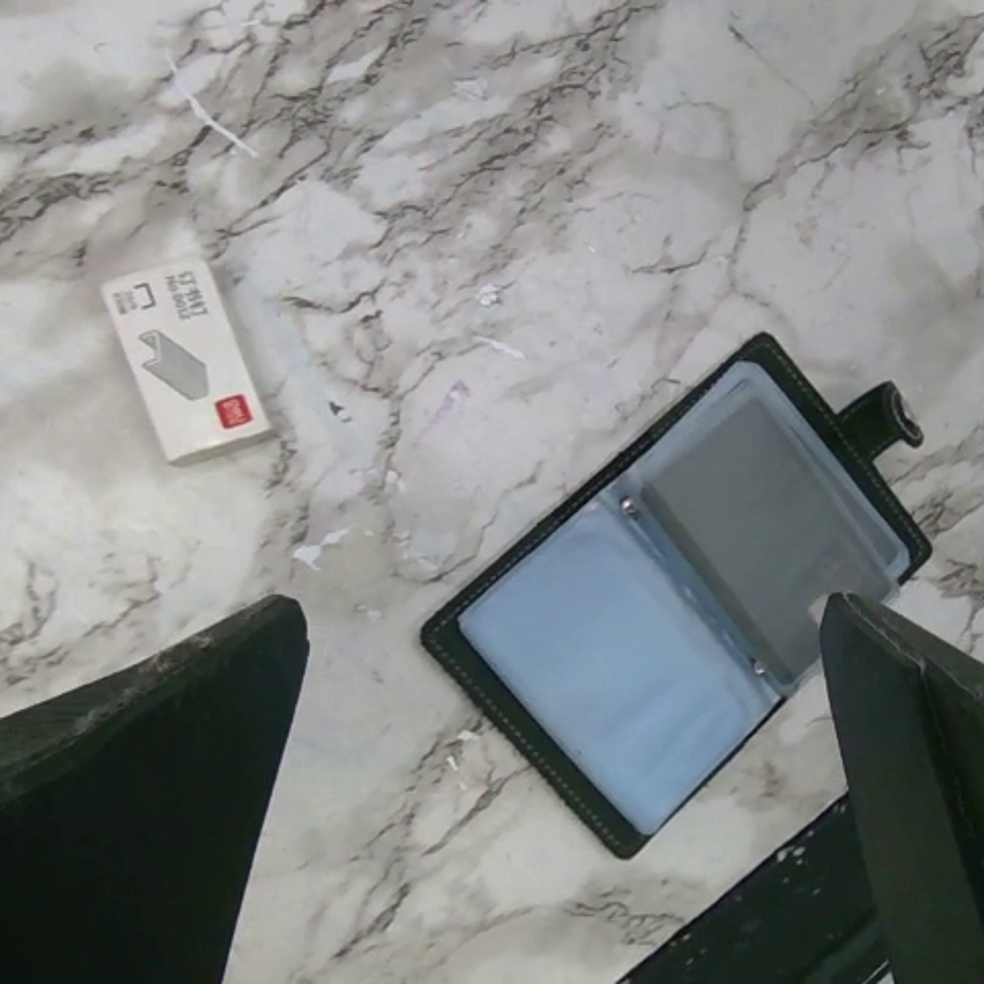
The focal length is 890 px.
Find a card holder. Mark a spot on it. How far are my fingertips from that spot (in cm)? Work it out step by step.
Where the fingertips would meet: pixel (567, 615), depth: about 14.9 cm
Card holder: pixel (624, 640), depth: about 29.0 cm
Forward = object depth - fingertip depth = 29.0 - 14.9 = 14.1 cm
Right of the fingertips: about 1.2 cm
Down from the fingertips: about 2.6 cm
Distance = sqrt(forward^2 + right^2 + down^2) = sqrt(14.1^2 + 1.2^2 + 2.6^2) = 14.4 cm
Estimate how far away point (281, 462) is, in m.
0.27
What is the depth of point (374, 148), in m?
0.28
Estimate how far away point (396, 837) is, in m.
0.28
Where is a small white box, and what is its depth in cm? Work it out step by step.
Pixel: (165, 302)
Opposite edges: (150, 269), (222, 450)
Size in pixels = sqrt((222 - 150)^2 + (450 - 269)^2) = 195 px
Real size: about 5.5 cm
Distance from the camera = focal length * real size / size in pixels = 890 * 5.5 / 195 = 25.1 cm
